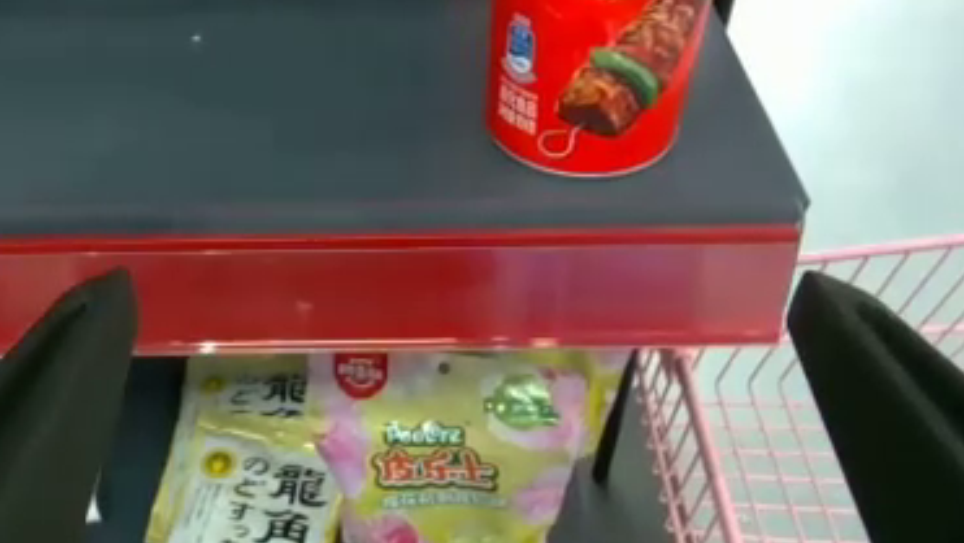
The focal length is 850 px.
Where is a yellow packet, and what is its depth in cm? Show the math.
Location: (453, 435)
Edges: (336, 479), (567, 479)
Apparent span = 567 − 336 = 231 px
True span ≈ 15.1 cm
Distance = focal length × true span / apparent span = 850 × 15.1 / 231 = 55.6 cm
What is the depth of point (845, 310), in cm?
11.3
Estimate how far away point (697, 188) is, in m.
0.277
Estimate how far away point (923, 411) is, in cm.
9.4
